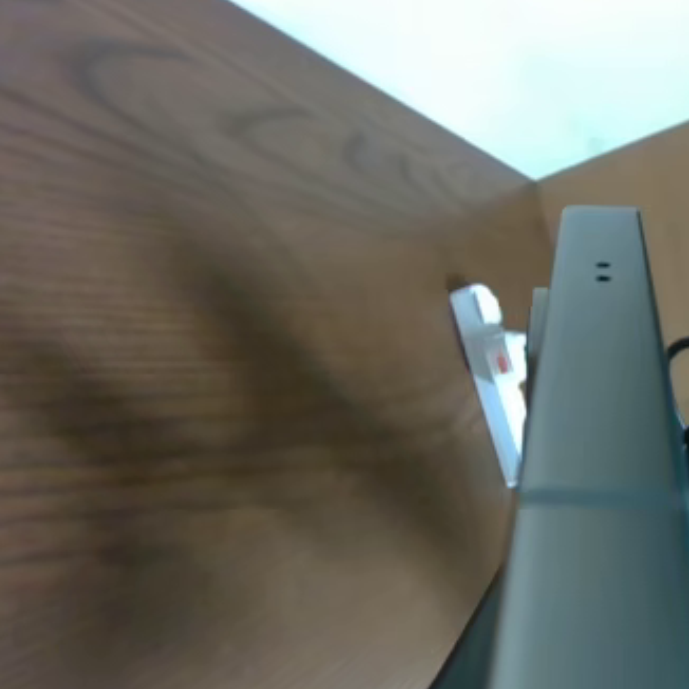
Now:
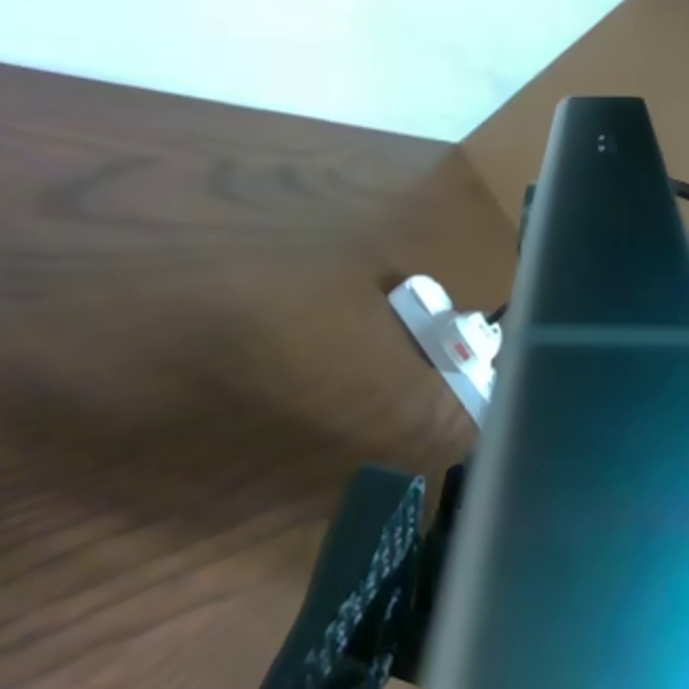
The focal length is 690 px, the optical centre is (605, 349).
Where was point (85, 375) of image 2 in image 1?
[219, 276]
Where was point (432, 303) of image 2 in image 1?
[487, 313]
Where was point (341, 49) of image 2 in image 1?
[482, 73]
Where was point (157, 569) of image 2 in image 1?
[228, 461]
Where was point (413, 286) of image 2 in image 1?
[475, 293]
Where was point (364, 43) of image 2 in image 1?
[502, 74]
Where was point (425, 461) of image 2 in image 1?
[445, 451]
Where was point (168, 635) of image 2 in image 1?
[223, 520]
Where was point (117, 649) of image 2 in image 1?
[185, 516]
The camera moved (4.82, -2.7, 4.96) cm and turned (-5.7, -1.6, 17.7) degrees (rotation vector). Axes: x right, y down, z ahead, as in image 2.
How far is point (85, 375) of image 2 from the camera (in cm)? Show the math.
Same point in image 1: (219, 276)
Lens distortion: too large to triangulate
Depth by eye ≈ 35.9 cm
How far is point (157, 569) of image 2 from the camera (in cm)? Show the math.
Same point in image 1: (228, 461)
Lens distortion: small
Corrected for the turn = (228, 461) rotated by (5.7, 1.6, -17.7) degrees = (299, 494)
Parallax in x = 299 - 157 = 142 px
Pixels from centre = 299 - 605 = -306 px
Depth = (focal length × move right - pixels from centre × move ahead) / parallax = (690 × 4.82 - (-306) × 4.96) / 142 = (3325.8 - (-1517.76)) / 142 = 4843.56 / 142 = 34.1 cm
